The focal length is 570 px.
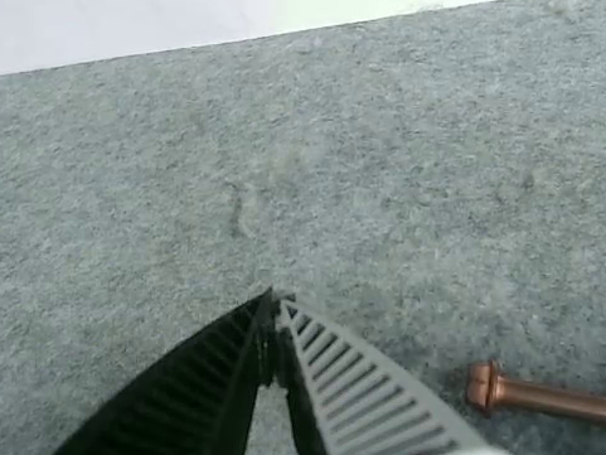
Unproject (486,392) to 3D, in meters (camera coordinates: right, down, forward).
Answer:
(0.058, 0.052, 0.181)

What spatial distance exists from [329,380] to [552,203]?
7.09 inches

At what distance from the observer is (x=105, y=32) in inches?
15.33

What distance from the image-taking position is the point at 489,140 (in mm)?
283

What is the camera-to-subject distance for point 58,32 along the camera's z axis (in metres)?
0.388

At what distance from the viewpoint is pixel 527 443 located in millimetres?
178

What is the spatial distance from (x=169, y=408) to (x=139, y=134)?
263mm

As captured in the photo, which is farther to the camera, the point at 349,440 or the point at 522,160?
the point at 522,160

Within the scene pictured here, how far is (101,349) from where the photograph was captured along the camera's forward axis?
0.228m

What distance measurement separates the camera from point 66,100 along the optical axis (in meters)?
0.372

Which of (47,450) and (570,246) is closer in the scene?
(47,450)

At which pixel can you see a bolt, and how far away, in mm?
(585,406), 176 mm

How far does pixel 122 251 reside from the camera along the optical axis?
0.265 meters

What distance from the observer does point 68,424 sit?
20.7 cm

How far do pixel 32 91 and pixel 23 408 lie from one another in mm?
248

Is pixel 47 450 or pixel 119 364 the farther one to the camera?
pixel 119 364

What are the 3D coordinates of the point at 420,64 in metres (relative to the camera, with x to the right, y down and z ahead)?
(0.071, -0.098, 0.342)

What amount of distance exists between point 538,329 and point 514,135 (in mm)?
115
